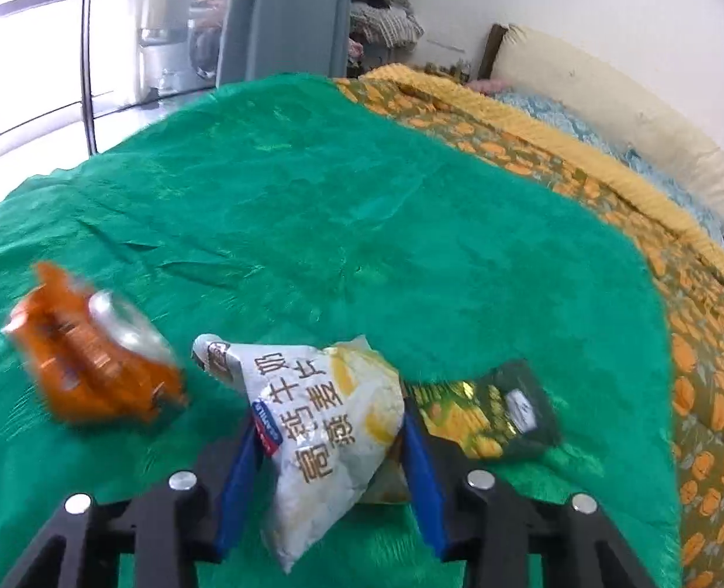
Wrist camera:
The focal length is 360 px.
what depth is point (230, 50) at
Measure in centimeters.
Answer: The camera is 127cm from point (230, 50).
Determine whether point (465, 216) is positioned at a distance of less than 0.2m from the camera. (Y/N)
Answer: N
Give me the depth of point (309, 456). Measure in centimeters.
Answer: Somewhere near 9cm.
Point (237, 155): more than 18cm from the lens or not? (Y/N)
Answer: Y
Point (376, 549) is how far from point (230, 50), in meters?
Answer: I'd say 1.77m.
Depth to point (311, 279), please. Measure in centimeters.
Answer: It's roughly 23cm from the lens.
